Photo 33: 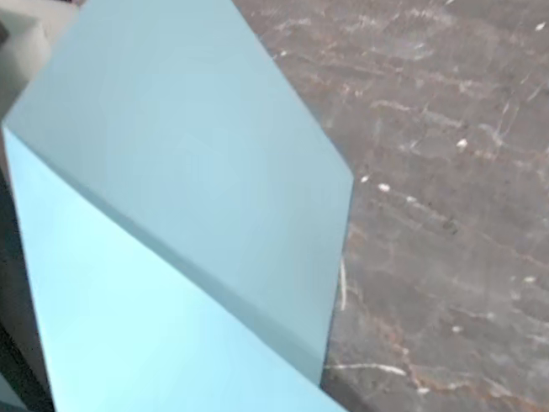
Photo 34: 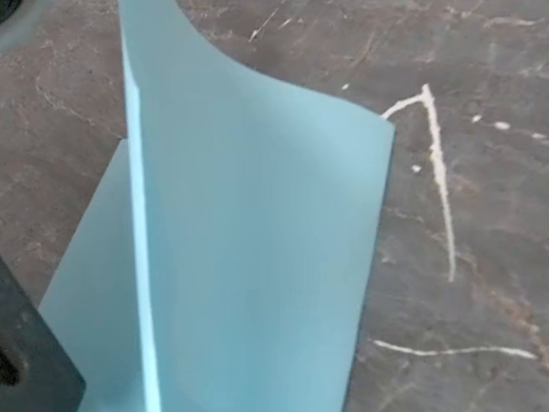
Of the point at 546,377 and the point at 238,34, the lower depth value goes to the point at 546,377.
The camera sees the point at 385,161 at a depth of 0.177 meters.
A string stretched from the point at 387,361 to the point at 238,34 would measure 0.150 meters.
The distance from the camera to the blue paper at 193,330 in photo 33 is 0.113 meters.
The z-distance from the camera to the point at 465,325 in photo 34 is 0.137 meters.
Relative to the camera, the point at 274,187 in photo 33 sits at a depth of 0.170 meters.
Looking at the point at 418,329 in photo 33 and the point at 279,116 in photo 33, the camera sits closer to the point at 418,329 in photo 33.
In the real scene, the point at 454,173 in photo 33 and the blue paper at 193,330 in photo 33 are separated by 0.124 meters, point to point.
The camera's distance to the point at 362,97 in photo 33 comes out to 0.240 meters.
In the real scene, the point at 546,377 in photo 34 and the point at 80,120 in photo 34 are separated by 0.186 meters, point to point.
